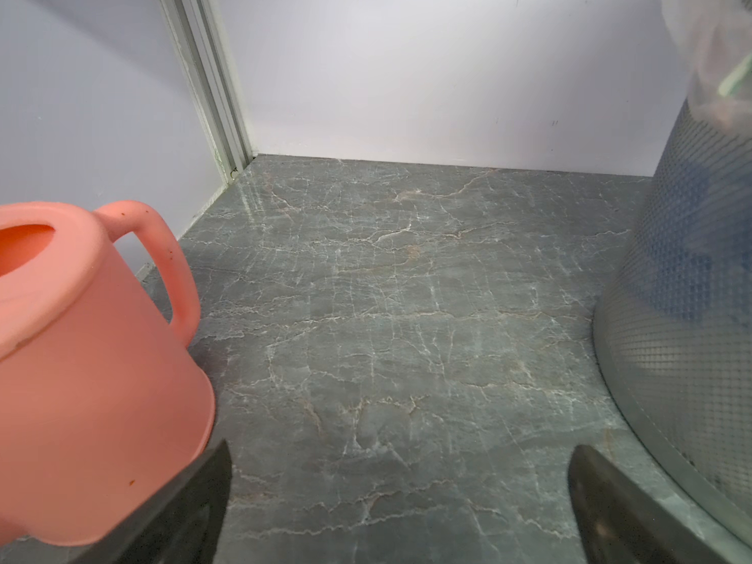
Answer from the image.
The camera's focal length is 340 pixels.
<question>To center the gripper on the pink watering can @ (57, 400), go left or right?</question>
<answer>left</answer>
